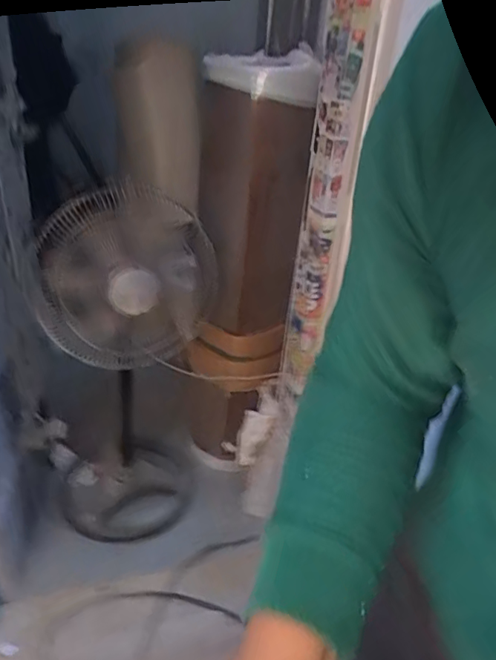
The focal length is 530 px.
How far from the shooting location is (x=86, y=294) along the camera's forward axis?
1113 mm

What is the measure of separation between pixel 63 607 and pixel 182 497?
0.46 m

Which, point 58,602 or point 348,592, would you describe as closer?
point 348,592

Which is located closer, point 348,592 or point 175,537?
point 348,592

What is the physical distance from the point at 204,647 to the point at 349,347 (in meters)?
1.11

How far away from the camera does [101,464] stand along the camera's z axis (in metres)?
1.77

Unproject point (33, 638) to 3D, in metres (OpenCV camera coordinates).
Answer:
(-0.481, 0.693, 1.176)

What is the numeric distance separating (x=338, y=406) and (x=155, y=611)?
1116 mm

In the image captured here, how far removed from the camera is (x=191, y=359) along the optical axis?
1.38 m

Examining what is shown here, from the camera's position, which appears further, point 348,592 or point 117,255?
point 117,255

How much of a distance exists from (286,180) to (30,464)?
108.4 centimetres

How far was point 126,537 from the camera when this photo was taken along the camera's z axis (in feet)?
4.75

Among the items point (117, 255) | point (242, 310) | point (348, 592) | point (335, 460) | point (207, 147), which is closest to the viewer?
point (348, 592)

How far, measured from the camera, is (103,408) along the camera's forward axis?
5.315 feet

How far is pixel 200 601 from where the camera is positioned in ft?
4.21

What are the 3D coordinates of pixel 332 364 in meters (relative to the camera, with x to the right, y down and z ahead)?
(0.062, 0.025, 0.386)

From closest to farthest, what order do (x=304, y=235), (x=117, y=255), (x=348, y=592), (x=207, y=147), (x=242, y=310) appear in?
(x=348, y=592), (x=304, y=235), (x=117, y=255), (x=207, y=147), (x=242, y=310)

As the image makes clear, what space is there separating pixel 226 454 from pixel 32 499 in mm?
572

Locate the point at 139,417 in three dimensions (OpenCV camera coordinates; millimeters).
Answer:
(-344, 276, 1660)

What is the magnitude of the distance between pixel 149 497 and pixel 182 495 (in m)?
0.10

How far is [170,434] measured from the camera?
71.26 inches

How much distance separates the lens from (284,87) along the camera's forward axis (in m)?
1.22

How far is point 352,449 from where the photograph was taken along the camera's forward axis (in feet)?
1.17
